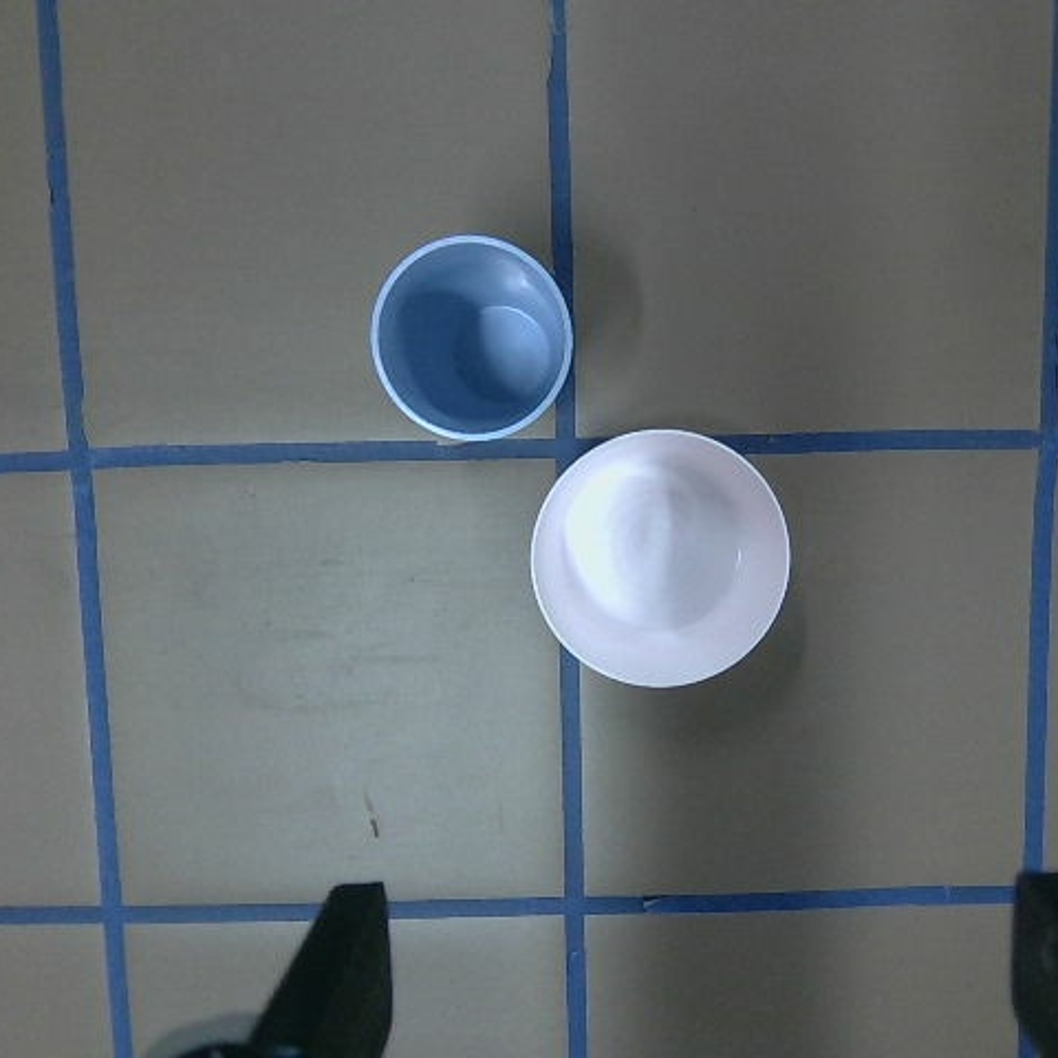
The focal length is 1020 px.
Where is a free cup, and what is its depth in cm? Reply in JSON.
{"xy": [468, 336], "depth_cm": 50.2}
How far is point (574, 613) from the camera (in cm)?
49.7
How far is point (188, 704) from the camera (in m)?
0.521
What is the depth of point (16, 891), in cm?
53.1
